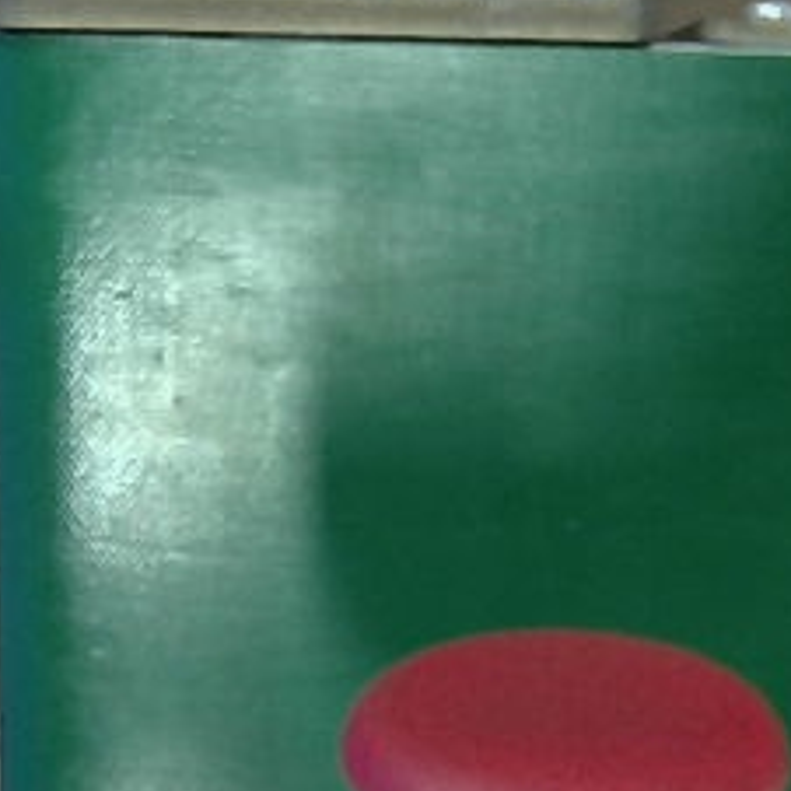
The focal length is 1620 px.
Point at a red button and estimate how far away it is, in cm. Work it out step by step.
Pixel: (568, 761)
Edge pixels: (344, 763), (789, 763)
Span in pixels = 789 − 344 = 445 px
Physical span ≈ 3.7 cm
Distance = focal length × physical span / span in pixels = 1620 × 3.7 / 445 = 13.5 cm
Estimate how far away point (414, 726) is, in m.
0.137
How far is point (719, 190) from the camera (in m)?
0.189
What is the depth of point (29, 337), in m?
0.196
